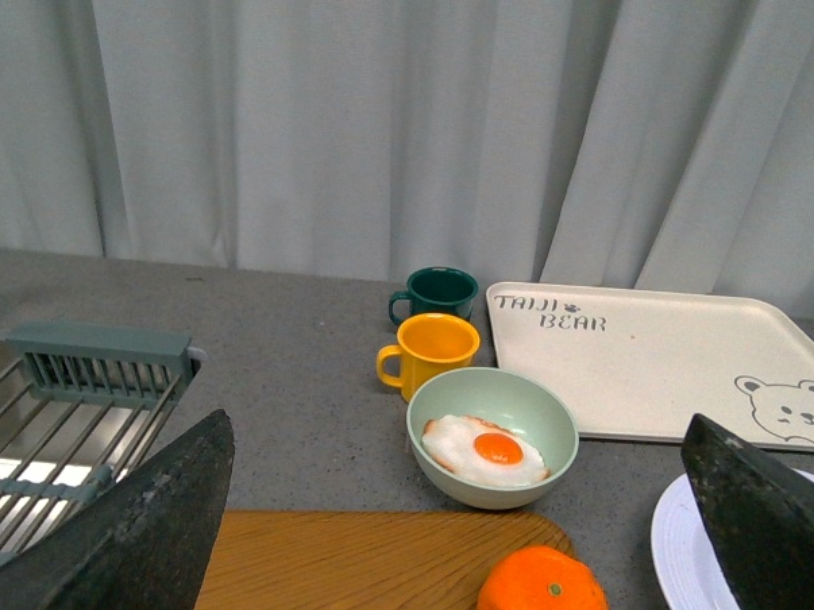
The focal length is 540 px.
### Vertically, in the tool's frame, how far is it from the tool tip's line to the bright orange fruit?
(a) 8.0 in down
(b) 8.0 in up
(a) 8.0 in down

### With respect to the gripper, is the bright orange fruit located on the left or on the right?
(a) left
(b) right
(b) right

